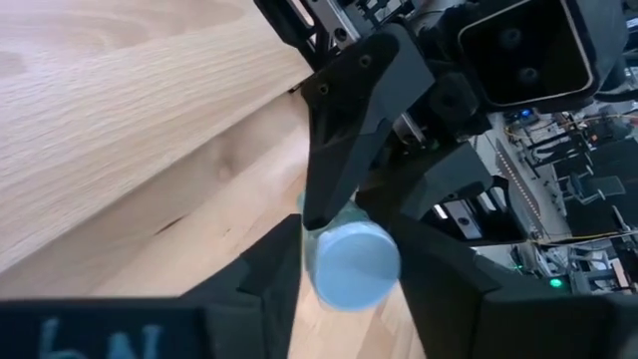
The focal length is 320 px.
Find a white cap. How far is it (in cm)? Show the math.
Location: (355, 270)
Endpoints: (355, 222), (355, 310)
Size in pixels = 310 - 222 = 88 px
True size: about 2.7 cm
Distance from the camera = focal length * true size / size in pixels = 320 * 2.7 / 88 = 9.8 cm
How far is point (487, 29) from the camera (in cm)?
13.6
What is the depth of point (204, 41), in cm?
31.3
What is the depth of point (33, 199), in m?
0.176
